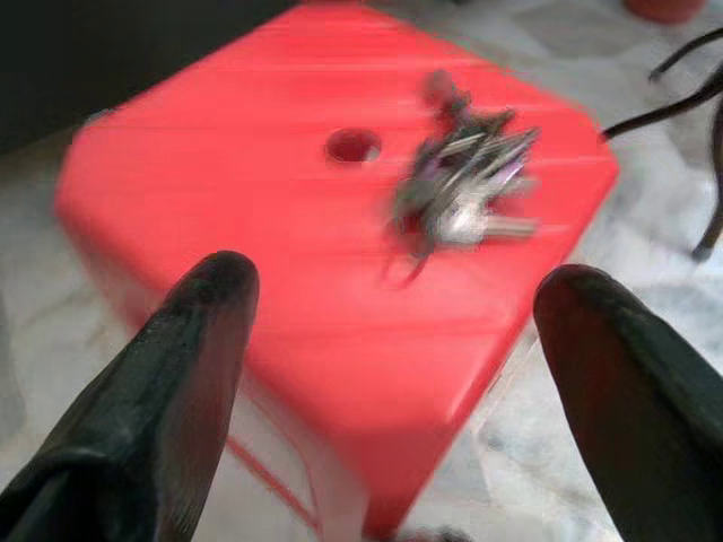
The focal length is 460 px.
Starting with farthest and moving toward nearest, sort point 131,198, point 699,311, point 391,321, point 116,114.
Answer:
point 699,311 → point 116,114 → point 131,198 → point 391,321

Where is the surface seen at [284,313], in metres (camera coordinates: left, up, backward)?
(0.038, -0.019, -0.216)

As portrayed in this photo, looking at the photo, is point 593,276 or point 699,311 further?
point 699,311

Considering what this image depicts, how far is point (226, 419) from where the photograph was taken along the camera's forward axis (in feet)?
0.278

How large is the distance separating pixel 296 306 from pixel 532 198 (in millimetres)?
147

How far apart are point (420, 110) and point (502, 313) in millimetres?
148

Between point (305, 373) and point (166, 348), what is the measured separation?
0.142 m

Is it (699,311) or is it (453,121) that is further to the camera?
(699,311)

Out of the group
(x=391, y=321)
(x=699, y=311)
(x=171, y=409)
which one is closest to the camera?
(x=171, y=409)

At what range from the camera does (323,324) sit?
0.702 ft

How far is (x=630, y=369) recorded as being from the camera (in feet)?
0.226

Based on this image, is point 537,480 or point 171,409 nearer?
point 171,409

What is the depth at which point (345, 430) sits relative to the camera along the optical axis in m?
0.192

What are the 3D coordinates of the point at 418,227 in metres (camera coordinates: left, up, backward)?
(-0.028, 0.024, -0.243)

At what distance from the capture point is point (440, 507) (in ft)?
1.917

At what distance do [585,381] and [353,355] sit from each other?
13.4 cm

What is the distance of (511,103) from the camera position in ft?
1.000

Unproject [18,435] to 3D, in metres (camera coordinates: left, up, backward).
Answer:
(0.452, -0.212, -0.603)

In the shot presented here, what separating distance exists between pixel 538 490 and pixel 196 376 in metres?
0.651

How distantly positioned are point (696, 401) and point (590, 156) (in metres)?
0.261

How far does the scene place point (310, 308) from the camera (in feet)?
0.715

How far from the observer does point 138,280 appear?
23.2 centimetres

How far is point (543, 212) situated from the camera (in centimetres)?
25.7
